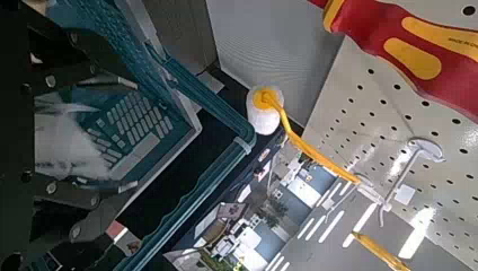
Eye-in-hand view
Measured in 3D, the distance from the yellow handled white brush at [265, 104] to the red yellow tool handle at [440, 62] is 176 millimetres.
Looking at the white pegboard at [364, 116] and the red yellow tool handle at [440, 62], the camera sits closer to the red yellow tool handle.
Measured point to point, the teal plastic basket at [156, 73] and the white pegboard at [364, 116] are 256 millimetres apart.
